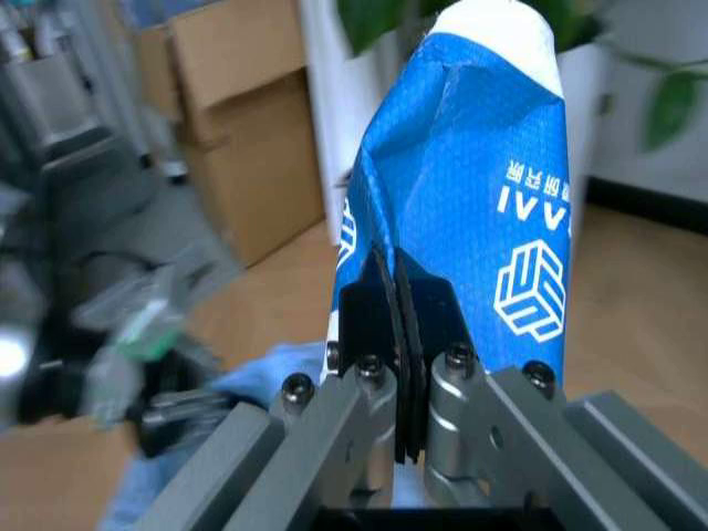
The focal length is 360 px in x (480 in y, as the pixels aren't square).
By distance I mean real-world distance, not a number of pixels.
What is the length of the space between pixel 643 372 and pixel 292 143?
944 mm

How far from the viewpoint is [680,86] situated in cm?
44.7

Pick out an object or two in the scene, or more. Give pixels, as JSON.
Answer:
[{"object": "blue-white wrapper", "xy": [466, 210]}]

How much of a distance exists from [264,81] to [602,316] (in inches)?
35.31

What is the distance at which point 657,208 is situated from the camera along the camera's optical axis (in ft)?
2.951

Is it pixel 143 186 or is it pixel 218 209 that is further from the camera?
pixel 143 186

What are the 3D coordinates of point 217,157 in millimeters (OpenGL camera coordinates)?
(-373, 226, -980)

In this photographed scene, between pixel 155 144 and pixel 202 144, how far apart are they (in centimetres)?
108.1

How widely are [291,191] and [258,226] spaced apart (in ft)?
0.436

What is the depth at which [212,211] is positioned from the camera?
1.173 metres

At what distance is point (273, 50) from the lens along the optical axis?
3.080 feet

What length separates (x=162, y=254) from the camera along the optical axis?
129.1cm

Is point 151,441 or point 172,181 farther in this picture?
point 172,181

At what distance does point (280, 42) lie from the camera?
3.102 ft

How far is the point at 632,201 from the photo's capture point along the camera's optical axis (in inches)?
36.90

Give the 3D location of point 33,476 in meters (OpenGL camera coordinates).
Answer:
(-0.697, -0.343, -0.769)

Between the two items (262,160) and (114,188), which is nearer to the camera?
(262,160)

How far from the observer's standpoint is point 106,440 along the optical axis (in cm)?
79.8
